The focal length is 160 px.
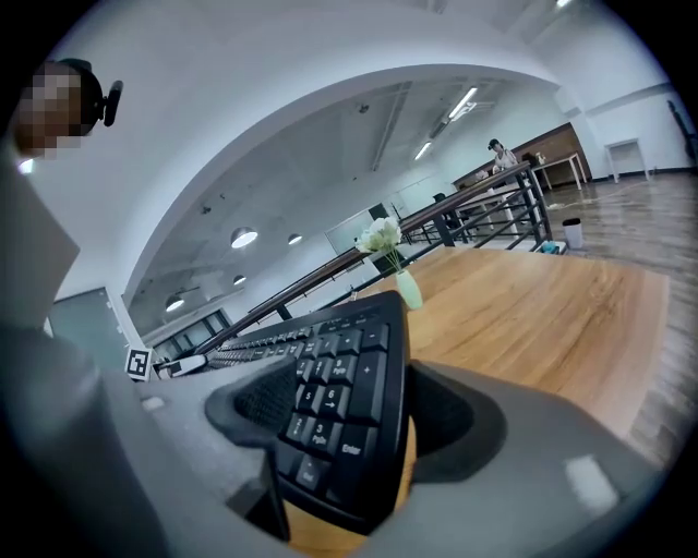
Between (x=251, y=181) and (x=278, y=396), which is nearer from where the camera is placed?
(x=278, y=396)

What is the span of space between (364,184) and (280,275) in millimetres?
4389

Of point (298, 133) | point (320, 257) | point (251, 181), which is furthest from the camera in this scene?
point (320, 257)

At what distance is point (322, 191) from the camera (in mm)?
5026

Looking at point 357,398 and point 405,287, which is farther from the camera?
point 405,287

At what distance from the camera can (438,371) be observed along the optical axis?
6.6cm

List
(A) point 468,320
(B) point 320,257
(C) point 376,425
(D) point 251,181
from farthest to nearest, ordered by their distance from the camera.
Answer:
1. (B) point 320,257
2. (D) point 251,181
3. (A) point 468,320
4. (C) point 376,425

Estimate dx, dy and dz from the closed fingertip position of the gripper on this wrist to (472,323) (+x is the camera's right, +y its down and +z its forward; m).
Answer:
(0.279, 0.046, 0.202)

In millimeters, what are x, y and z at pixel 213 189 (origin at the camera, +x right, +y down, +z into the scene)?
(-2611, -1710, 2369)

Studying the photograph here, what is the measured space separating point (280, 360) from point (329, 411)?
40 mm

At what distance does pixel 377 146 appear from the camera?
13.283 feet

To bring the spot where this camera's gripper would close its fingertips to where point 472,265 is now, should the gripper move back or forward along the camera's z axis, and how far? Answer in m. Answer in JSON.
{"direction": "forward", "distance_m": 0.416}

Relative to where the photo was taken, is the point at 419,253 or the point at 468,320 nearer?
the point at 468,320

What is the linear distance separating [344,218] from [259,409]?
238.41 inches

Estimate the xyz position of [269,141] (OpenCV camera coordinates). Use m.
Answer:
(-1.414, -2.433, 2.232)

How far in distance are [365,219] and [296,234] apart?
2.602 meters

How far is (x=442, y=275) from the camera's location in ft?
1.954

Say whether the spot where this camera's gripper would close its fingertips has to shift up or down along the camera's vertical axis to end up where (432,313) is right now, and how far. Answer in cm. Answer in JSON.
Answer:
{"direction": "down", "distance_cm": 4.5}

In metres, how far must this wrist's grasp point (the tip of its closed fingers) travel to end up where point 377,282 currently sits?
0.878

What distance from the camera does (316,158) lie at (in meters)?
3.444

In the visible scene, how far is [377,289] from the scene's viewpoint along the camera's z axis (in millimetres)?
857

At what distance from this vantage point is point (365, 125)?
300.6cm

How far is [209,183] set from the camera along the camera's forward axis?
105.9 centimetres

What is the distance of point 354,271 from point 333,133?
179.93 inches

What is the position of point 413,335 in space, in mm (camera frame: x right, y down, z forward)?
(162, 144, 390)

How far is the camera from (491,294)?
34.2 centimetres

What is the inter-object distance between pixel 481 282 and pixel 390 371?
0.491 metres
